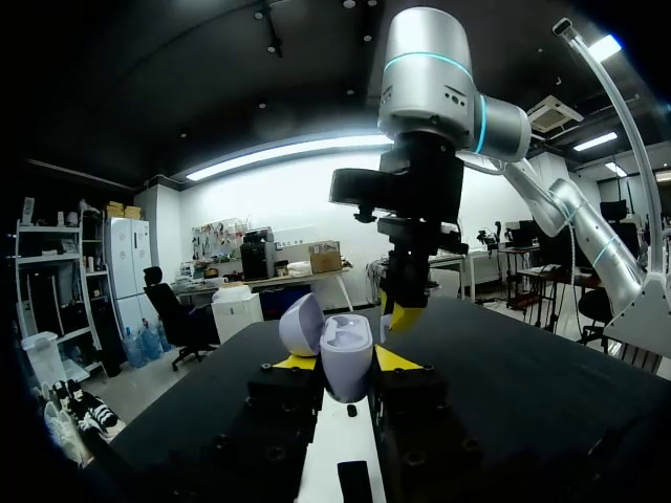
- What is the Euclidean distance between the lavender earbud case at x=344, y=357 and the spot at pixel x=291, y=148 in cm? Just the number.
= 312
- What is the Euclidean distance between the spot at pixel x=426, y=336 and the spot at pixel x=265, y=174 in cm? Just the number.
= 341
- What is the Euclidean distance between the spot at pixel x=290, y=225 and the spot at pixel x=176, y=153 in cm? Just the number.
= 247
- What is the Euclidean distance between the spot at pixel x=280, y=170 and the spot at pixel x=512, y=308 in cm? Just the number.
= 385
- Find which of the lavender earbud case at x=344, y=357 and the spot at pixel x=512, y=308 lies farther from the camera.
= spot at pixel x=512, y=308
